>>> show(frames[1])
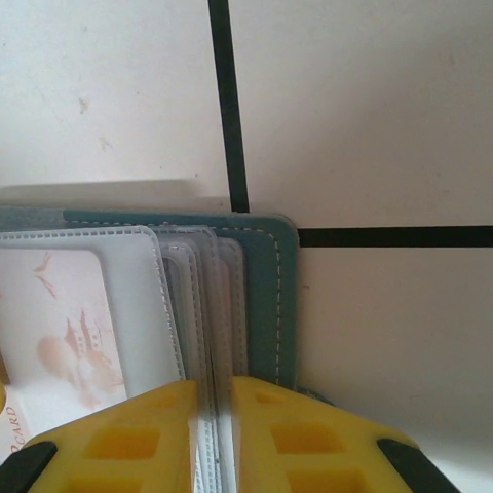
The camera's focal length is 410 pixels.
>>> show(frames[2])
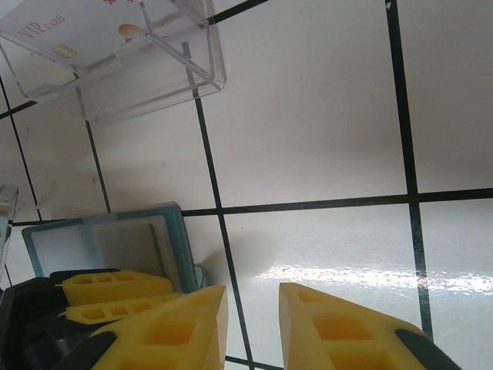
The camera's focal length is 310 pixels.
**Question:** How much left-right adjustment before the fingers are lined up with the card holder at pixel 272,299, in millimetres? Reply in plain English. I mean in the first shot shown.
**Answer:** 12 millimetres right, roughly.

